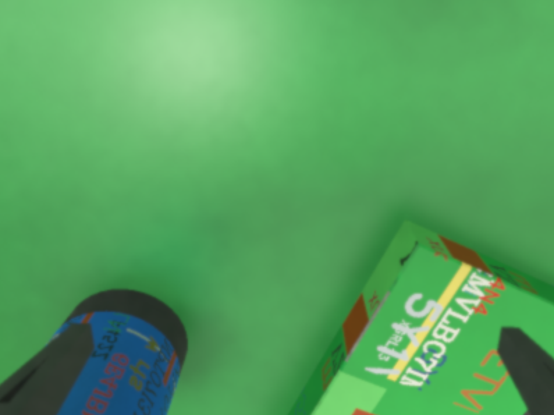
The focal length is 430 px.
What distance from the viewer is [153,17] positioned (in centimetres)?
14.4

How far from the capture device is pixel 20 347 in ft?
0.667

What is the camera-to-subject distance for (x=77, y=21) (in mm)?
146

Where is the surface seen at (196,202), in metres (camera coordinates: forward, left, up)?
(0.172, 0.031, 0.003)

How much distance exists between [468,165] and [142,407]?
142mm

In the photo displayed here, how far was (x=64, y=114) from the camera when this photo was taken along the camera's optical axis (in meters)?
0.160

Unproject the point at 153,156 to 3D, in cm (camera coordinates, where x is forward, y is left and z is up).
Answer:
(16.5, 4.6, 2.0)

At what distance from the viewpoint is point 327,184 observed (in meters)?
0.166

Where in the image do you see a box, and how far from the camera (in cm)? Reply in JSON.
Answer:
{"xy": [436, 378], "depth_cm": 17.6}

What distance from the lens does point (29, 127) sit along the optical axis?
162 mm

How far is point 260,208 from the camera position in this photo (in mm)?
172

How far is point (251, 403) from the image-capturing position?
0.212m
